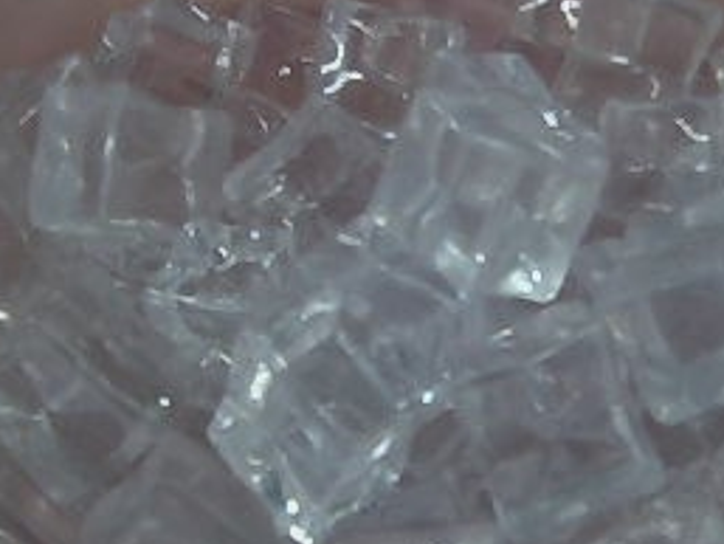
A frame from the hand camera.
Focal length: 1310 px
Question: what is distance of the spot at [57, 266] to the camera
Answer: roughly 20 cm

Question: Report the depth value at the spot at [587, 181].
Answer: roughly 19 cm

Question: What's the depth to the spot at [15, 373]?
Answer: roughly 18 cm

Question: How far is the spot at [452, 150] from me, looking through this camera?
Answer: roughly 19 cm

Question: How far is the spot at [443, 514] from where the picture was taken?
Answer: roughly 17 cm

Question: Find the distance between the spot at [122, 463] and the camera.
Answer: roughly 18 cm

